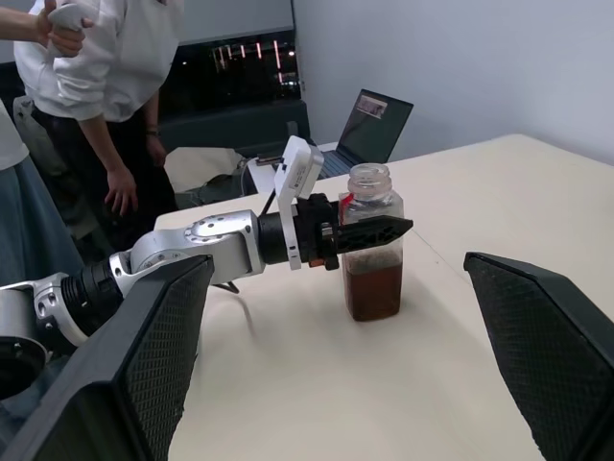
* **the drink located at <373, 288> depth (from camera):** 14.2 in
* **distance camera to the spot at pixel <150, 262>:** 11.9 in
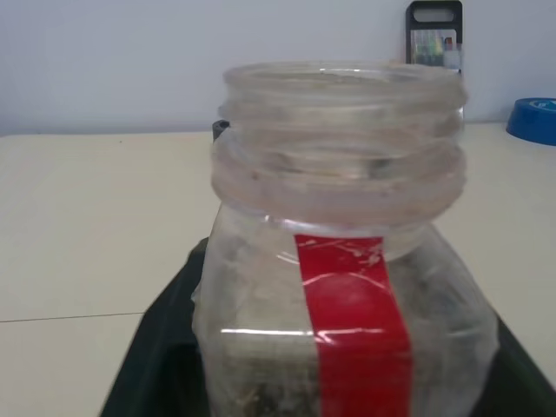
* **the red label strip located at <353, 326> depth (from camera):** 2.8 in
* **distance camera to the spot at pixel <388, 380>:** 2.7 in
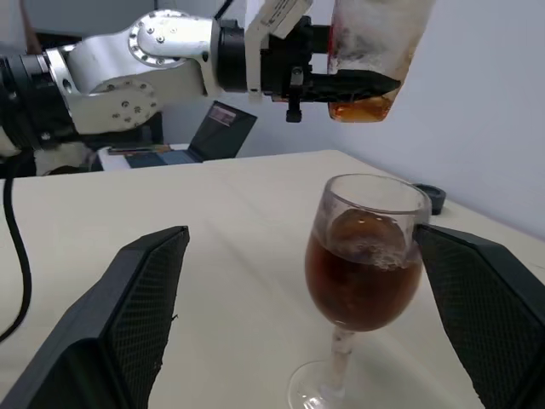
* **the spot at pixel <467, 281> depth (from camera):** 3.0 in
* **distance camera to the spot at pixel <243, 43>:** 9.9 in
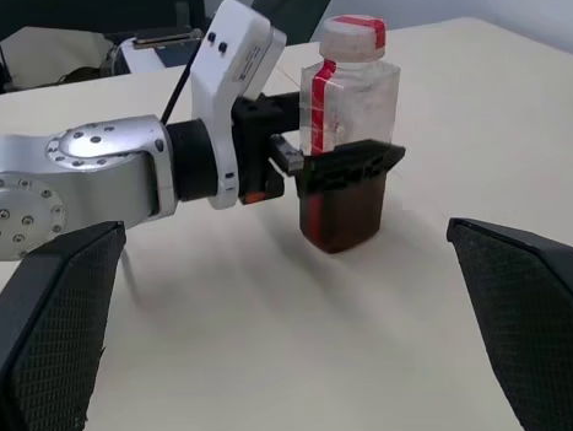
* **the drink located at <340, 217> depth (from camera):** 13.5 in
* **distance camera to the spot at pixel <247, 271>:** 13.8 in
